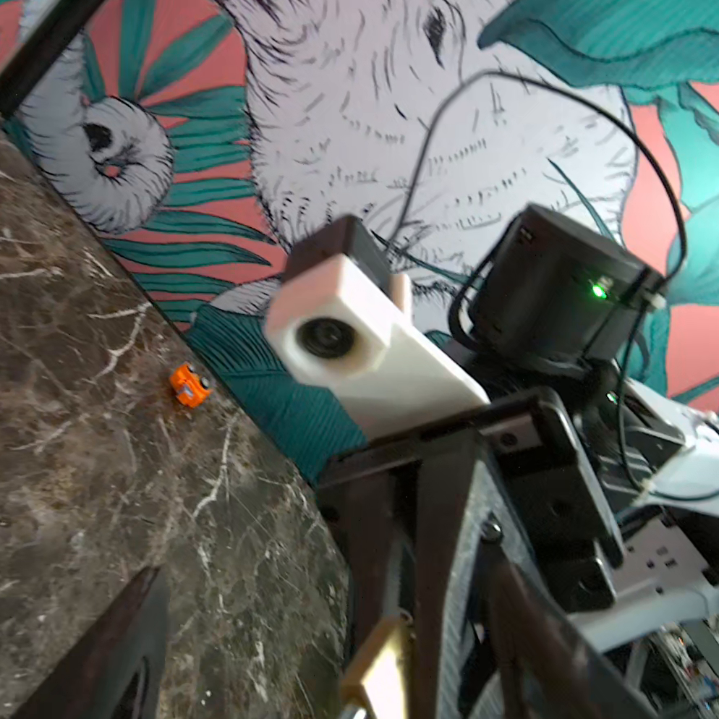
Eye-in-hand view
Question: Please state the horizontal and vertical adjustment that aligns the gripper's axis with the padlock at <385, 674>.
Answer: You'd move 1.5cm to the right and 3.6cm down.

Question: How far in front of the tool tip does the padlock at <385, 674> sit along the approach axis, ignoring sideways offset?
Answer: Still 0.5cm.

